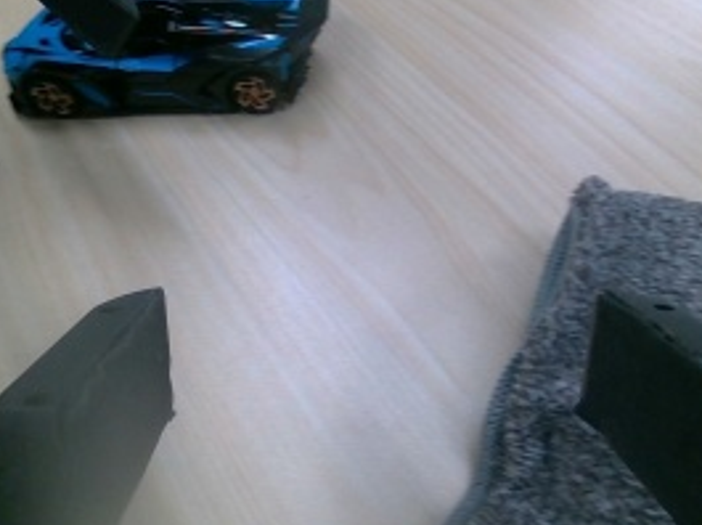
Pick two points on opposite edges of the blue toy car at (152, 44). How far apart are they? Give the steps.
Physical size ≈ 13.8 cm
Endpoints: (3, 48), (313, 40)
Apparent size = √((313 − 3)² + (48 − 40)²) = 310 px
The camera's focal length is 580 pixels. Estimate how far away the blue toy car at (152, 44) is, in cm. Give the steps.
Distance from the camera = focal length × physical size ÷ apparent size = 580 × 13.8 ÷ 310 = 25.8 cm
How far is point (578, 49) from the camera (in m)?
0.270
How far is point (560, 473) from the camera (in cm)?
14.0
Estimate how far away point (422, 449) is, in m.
0.173
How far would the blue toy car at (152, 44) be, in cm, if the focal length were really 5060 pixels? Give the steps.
Distance from the camera = focal length × physical size ÷ apparent size = 5060 × 13.8 ÷ 310 = 225.3 cm
